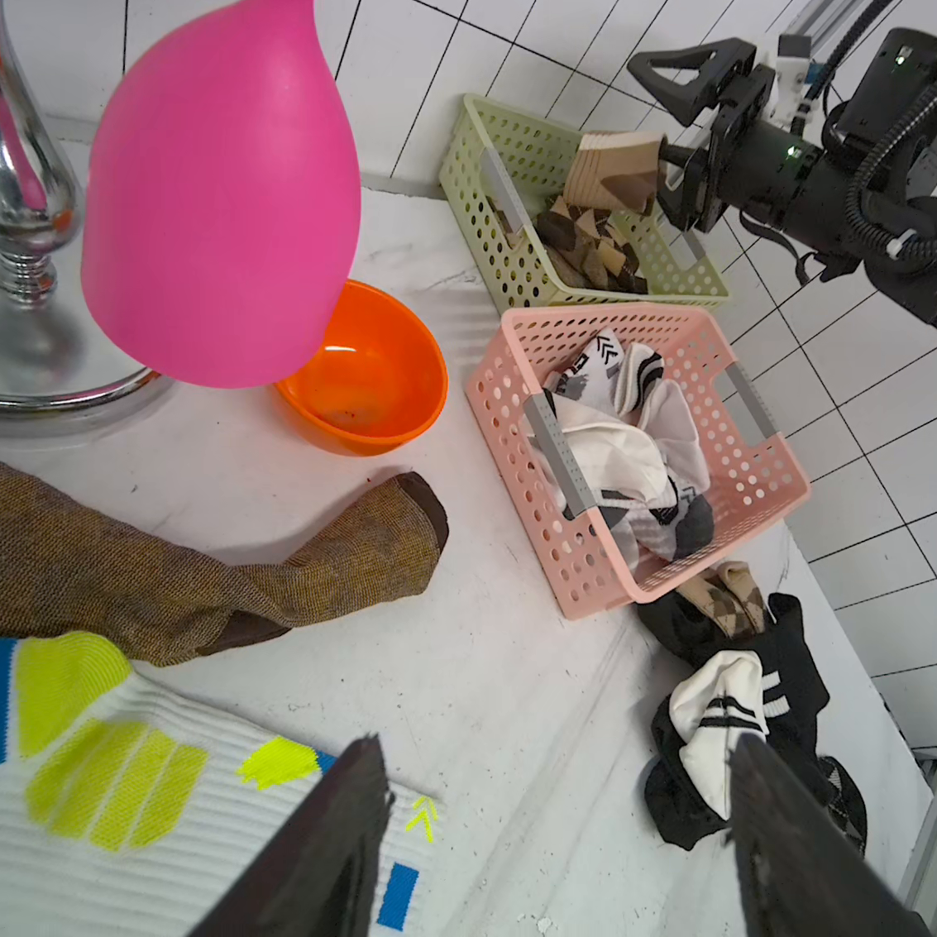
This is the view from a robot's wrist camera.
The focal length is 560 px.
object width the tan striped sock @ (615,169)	0.09 metres
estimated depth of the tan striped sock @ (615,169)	0.53 metres
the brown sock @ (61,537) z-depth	0.23 metres
